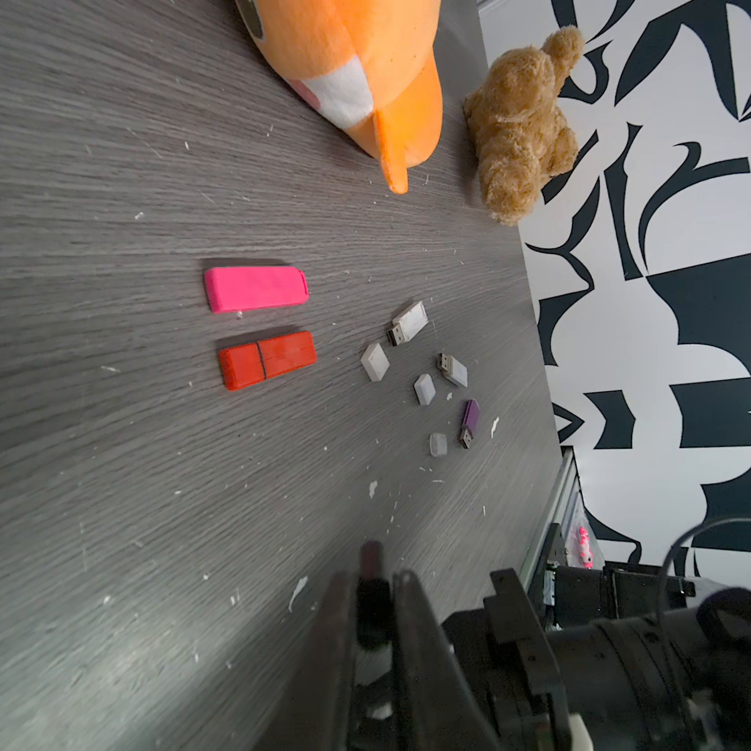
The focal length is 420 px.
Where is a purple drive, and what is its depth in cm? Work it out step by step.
Position in the image: (470, 405)
Endpoints: (464, 447), (474, 400)
Span in pixels = √((474 − 464)² + (447 − 400)²) = 48 px
Physical span ≈ 4.7 cm
Distance = focal length × physical span ÷ span in pixels = 420 × 4.7 ÷ 48 = 41.1 cm
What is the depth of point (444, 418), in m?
0.359
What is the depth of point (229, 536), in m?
0.175
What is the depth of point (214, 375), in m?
0.179
